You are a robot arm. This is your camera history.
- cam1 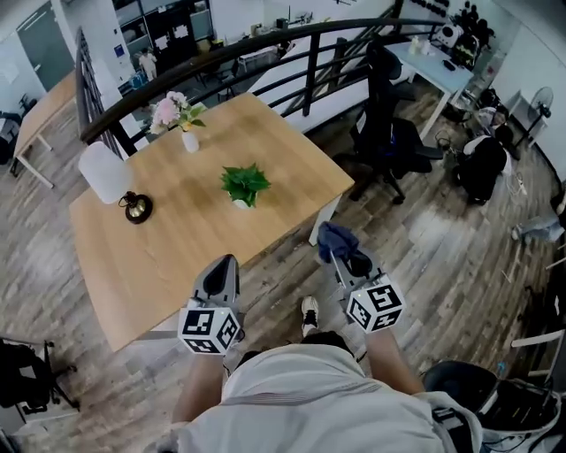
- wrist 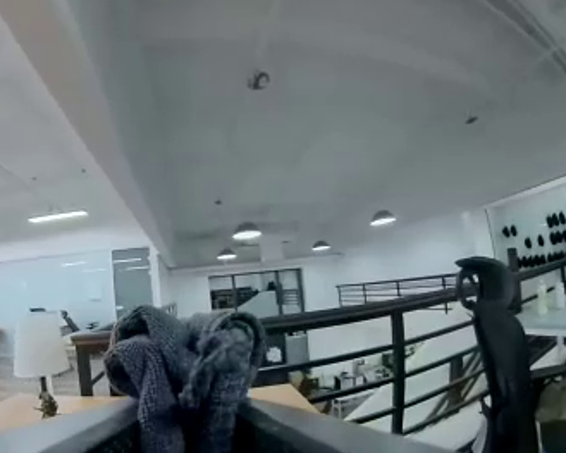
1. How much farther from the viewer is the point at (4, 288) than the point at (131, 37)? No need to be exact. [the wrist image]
1.4 m
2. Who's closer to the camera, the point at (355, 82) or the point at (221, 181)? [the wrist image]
the point at (355, 82)
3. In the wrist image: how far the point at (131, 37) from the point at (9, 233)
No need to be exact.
5.3 m
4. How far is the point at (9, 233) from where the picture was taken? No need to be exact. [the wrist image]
3.7 m
